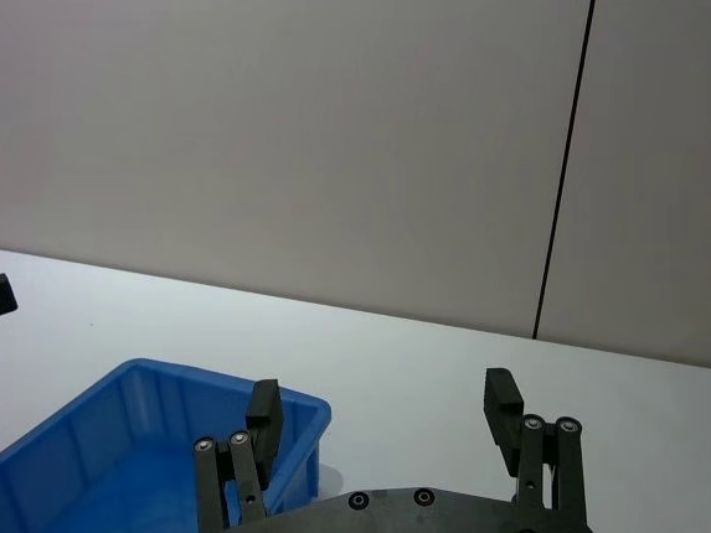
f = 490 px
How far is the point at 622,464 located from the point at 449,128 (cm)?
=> 35.0 cm.
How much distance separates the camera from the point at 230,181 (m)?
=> 0.614 m.
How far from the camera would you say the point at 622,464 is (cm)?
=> 38.8 cm.
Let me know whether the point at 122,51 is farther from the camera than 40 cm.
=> Yes.
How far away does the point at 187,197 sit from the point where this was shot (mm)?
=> 642 mm.
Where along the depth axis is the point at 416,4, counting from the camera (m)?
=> 0.478 m.
